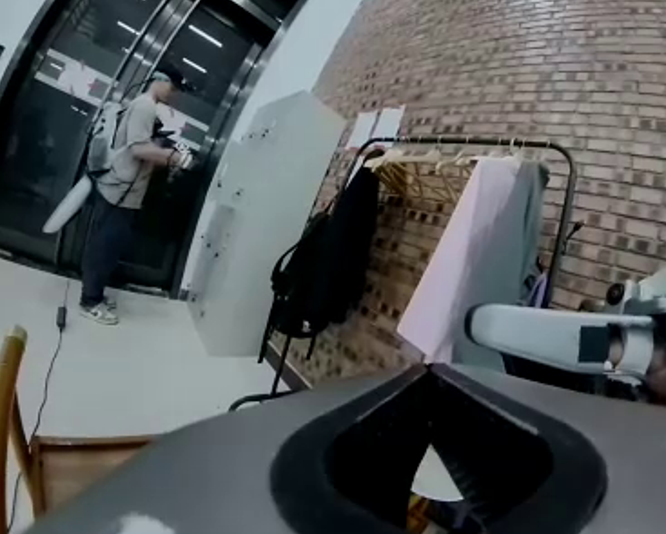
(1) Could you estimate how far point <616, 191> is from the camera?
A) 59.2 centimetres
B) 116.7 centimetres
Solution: A
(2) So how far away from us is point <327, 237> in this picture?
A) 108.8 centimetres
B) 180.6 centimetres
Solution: A
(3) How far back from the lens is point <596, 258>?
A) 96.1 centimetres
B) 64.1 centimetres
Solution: B
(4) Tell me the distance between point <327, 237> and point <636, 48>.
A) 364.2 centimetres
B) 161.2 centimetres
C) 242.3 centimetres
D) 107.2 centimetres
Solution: B
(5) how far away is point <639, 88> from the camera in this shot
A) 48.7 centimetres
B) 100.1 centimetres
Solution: A
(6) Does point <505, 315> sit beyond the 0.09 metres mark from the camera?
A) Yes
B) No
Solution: A
